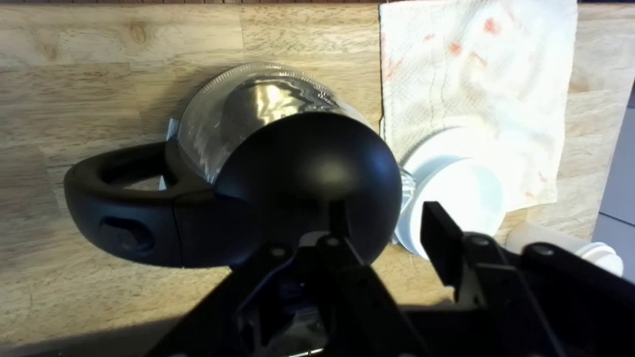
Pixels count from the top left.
(1) How far away does the lid at pixel (317, 163) sit from the point where this was shot?
A: 184 millimetres
B: 401 millimetres
C: 84 millimetres
D: 873 millimetres
Solution: A: 184 millimetres
(2) I'd like to know the distance between the lid at pixel (317, 163) and the point at (452, 186).
A: 143 millimetres
B: 301 millimetres
C: 68 millimetres
D: 631 millimetres
Solution: B: 301 millimetres
(3) If I'm looking through this camera, how far away is the point at (14, 214)?
A: 460 millimetres
B: 155 millimetres
C: 321 millimetres
D: 223 millimetres
Solution: C: 321 millimetres
(4) From this vantage point, how far off is the point at (420, 18)?
A: 230 millimetres
B: 386 millimetres
Solution: B: 386 millimetres
(5) What distance separates the point at (13, 340) from the camera?
A: 357 millimetres
B: 145 millimetres
C: 227 millimetres
Solution: A: 357 millimetres
